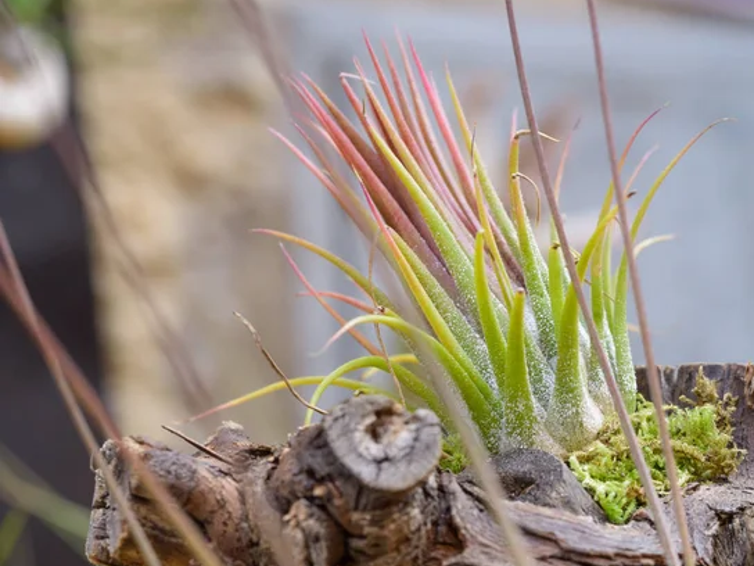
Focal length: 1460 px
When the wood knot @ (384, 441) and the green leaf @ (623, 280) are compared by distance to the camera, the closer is the wood knot.
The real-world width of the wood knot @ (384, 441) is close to 19 mm.
